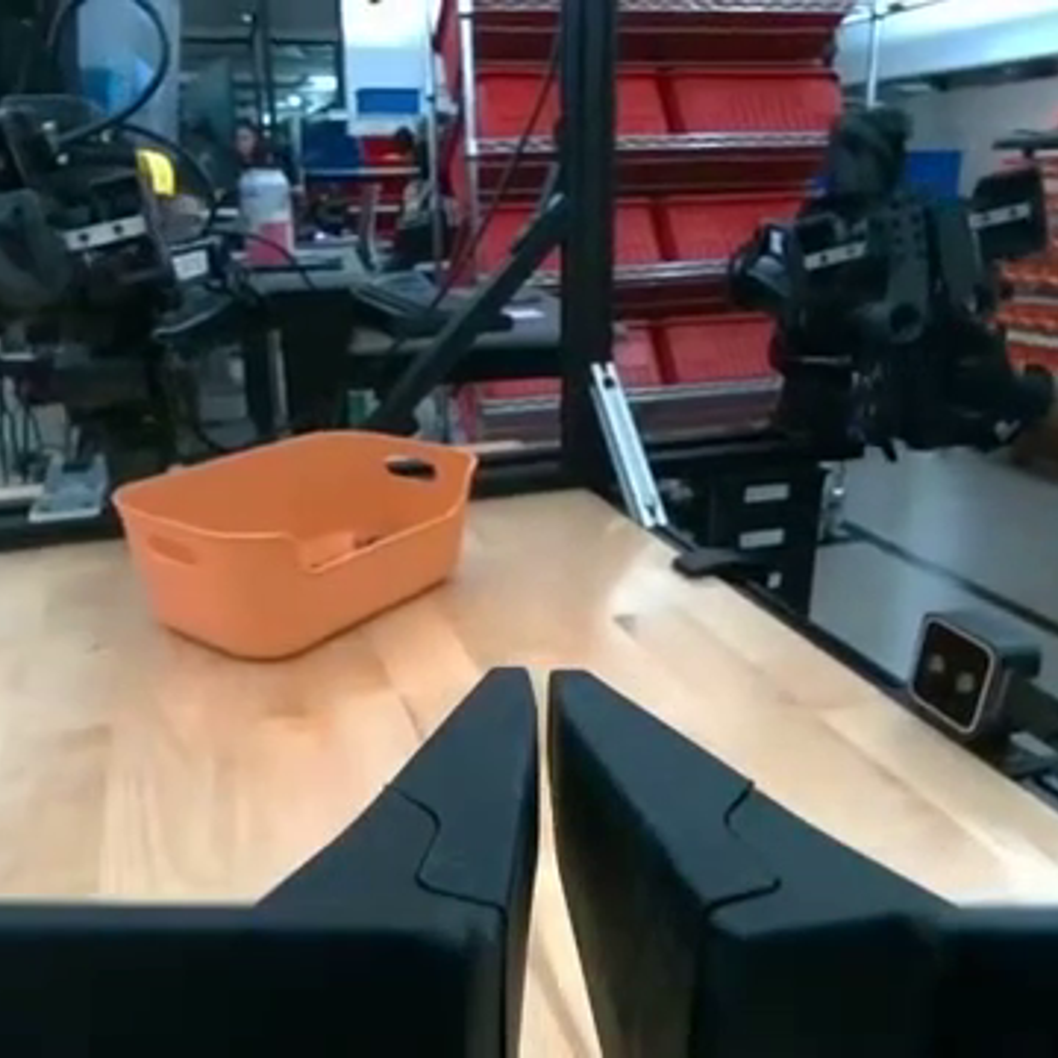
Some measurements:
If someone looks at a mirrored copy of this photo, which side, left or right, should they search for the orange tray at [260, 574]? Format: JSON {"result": "right"}
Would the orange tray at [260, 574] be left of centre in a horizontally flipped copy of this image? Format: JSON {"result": "no"}
